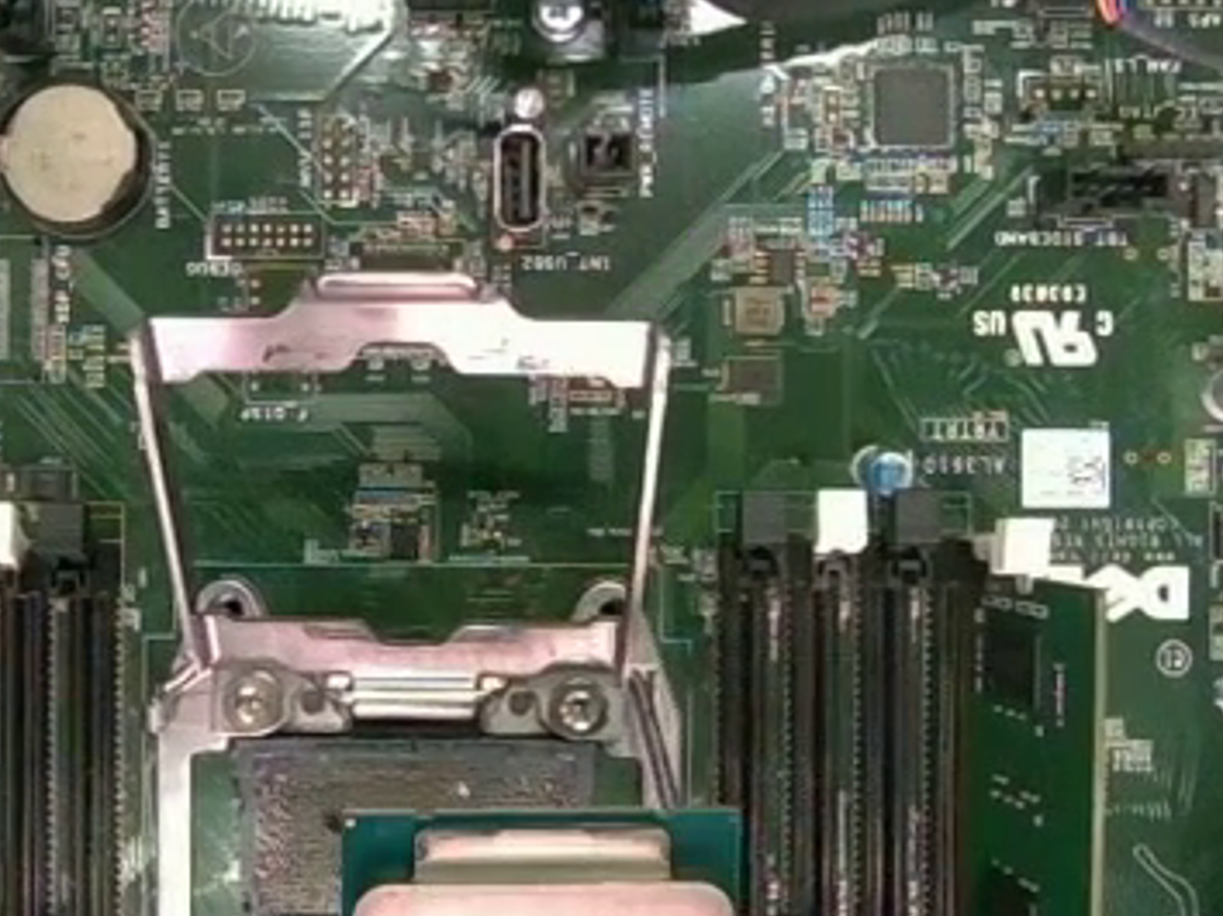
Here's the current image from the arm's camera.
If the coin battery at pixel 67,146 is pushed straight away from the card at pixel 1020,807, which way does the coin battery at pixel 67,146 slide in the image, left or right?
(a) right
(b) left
b
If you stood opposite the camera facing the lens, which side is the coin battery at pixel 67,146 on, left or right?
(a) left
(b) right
b
